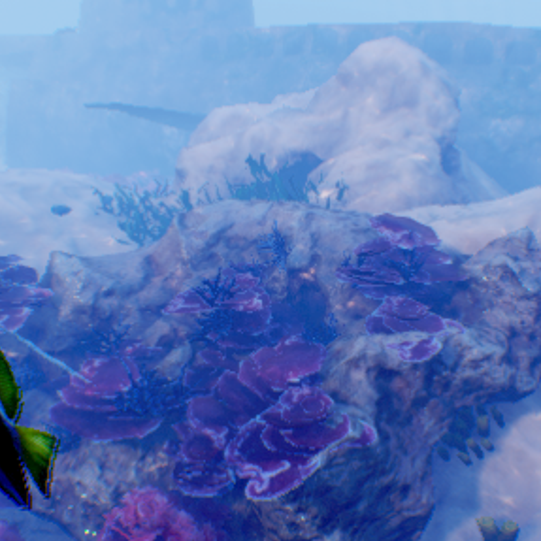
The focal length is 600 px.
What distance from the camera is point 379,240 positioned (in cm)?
835

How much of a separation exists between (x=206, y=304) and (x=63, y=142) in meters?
22.9

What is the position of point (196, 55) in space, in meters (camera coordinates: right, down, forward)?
(-3.01, -8.82, 25.16)

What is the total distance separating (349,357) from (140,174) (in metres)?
21.4

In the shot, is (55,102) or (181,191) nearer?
(181,191)

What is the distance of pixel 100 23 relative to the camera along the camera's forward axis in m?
29.9

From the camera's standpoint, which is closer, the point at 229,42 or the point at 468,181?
the point at 468,181

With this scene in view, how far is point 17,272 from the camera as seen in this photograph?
30.8ft

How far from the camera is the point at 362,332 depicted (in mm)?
7321

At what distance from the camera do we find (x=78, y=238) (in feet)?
45.8

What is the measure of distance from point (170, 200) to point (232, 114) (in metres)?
3.97

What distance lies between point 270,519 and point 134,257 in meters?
6.21

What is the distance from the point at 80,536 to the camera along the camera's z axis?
717 cm

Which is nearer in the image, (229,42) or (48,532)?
(48,532)

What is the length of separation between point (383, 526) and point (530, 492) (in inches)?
87.3

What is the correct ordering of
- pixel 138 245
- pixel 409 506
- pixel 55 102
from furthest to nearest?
pixel 55 102 > pixel 138 245 > pixel 409 506

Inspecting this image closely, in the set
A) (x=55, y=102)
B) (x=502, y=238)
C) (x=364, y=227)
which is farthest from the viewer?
(x=55, y=102)

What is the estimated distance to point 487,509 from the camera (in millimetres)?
7442

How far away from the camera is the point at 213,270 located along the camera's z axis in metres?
9.50

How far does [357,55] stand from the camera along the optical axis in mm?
14859

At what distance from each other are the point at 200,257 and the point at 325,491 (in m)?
4.82

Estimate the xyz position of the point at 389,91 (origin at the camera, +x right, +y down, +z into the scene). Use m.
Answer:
(2.76, -4.14, 14.06)

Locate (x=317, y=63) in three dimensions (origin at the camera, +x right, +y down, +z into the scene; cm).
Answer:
(171, -744, 2189)
